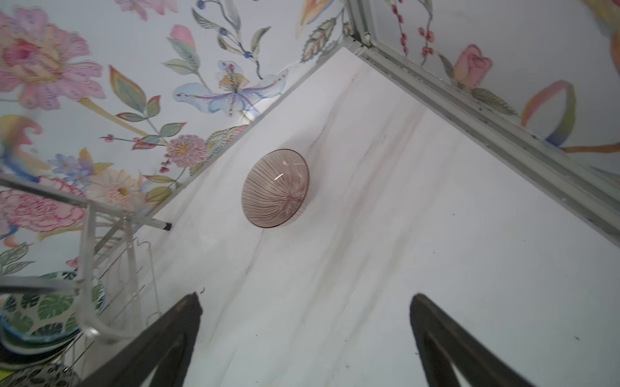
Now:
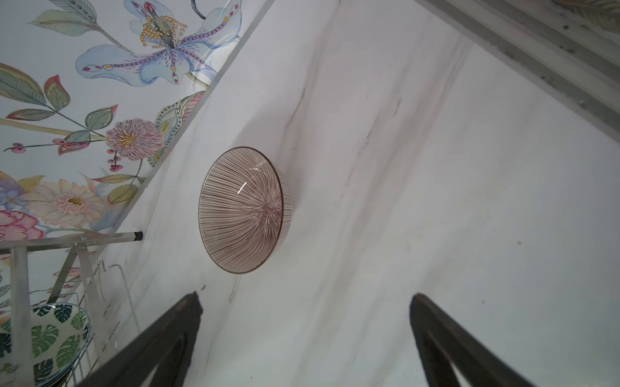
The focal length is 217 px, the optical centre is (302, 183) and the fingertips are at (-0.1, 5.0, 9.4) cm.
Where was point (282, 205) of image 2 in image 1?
[305, 193]
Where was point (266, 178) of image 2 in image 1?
[293, 176]
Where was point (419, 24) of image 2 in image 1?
[397, 97]
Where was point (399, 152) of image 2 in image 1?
[385, 164]
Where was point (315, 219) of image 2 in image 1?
[325, 207]
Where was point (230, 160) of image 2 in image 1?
[271, 159]
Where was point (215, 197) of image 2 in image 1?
[255, 184]
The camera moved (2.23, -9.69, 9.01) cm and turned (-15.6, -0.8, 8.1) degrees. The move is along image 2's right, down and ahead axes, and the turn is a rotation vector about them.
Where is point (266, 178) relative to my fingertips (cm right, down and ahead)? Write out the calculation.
Same point in image 1: (293, 176)
Lens distortion: small
Corrected for the turn = (293, 176) rotated by (15.6, 0.8, -8.1) degrees = (290, 116)
Disparity in y = 116 - 178 = -62 px
Pixels from centre = 116 - 183 = -67 px
Depth = (focal length · move down - pixels from centre · move ahead) / disparity = (217 · (-9.69) - (-67) · 9.01) / (-62) = (-2102.73 - (-603.67)) / (-62) = -1499.06 / (-62) = 24.2 cm
Right of the camera = (x - centre x) · depth / focal length = (266 - 302) · 24.2 / 217 = -4.0 cm
Down from the camera = (y - centre y) · depth / focal length = (178 - 183) · 24.2 / 217 = -0.6 cm
From the fingertips = (right, down, depth) - fingertips = (-4.0, -0.6, 24.2) - (-0.1, 5.0, 9.4) = (-3.9, -5.6, 14.8) cm
Between the fingers? no
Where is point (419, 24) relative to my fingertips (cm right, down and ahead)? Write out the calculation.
Same point in image 1: (397, 97)
Lens distortion: small
Corrected for the turn = (397, 97) rotated by (15.6, 0.8, -8.1) degrees = (398, 1)
Disparity in y = 1 - 24 = -23 px
Pixels from centre = 1 - 183 = -182 px
Depth = (focal length · move down - pixels from centre · move ahead) / disparity = (217 · (-9.69) - (-182) · 9.01) / (-23) = (-2102.73 - (-1639.82)) / (-23) = -462.91 / (-23) = 20.1 cm
Right of the camera ≈ 11.0 cm
Down from the camera ≈ -13.9 cm
From the fingertips = (right, down, depth) - fingertips = (11.0, -13.9, 20.1) - (-0.1, 5.0, 9.4) = (11.1, -18.9, 10.7) cm
Between the fingers? no
